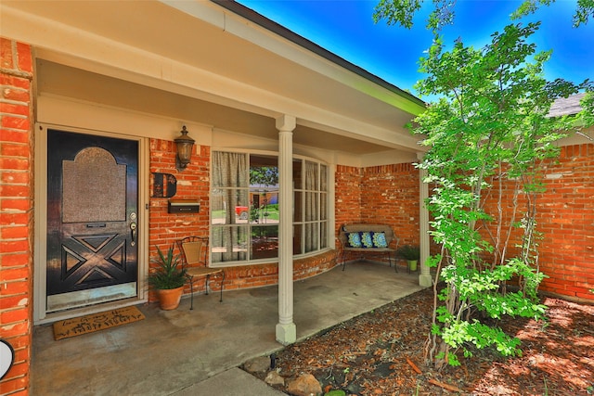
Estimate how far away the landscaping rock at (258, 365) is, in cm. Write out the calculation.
Edges: (242, 366), (270, 363)
Physical size ≈ 23.9 cm
Size in the image = √((270 - 242)² + (366 - 363)²) = 28 px
Focal length ≈ 280 px
Distance from the camera = focal length · physical size / size in the image = 280 · 23.9 / 28 = 239.0 cm
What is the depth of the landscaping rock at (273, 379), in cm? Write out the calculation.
Edges: (264, 379), (284, 379)
Physical size ≈ 15.3 cm
Size in the image = 284 - 264 = 20 px
Distance from the camera = focal length · physical size / size in the image = 280 · 15.3 / 20 = 214.2 cm
